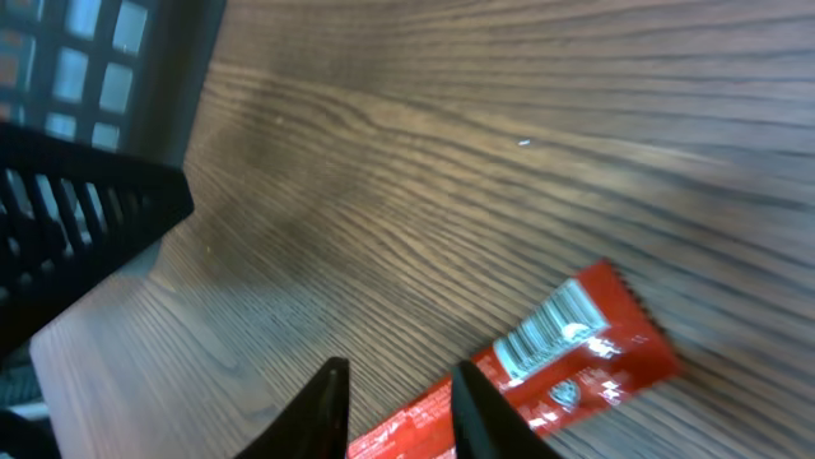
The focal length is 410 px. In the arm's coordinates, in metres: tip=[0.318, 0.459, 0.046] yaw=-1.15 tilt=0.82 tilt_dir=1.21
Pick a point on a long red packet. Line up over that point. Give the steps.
Long red packet: pixel (583, 355)
Where the gripper would land: (490, 351)
Offset right in the image ≈ 0.029 m
Offset up in the image ≈ 0.003 m
Image right, in the arm's axes = (cos(yaw), sin(yaw)) = (cos(-1.15), sin(-1.15)) = (0.408, -0.913)
Image up, in the arm's axes = (-sin(yaw), cos(yaw)) = (0.913, 0.408)
Move = offset right × image right + offset up × image up = 0.029 × (0.408, -0.913) + 0.003 × (0.913, 0.408) = (0.015, -0.025) m
New position = tip + move = (0.318, 0.459) + (0.015, -0.025) = (0.333, 0.434) m
Length of the move = √(0.015² + (-0.025)²) = 0.029 m
Lined up already (within 0.02 m)? 0.029 ≥ 0.02, so no
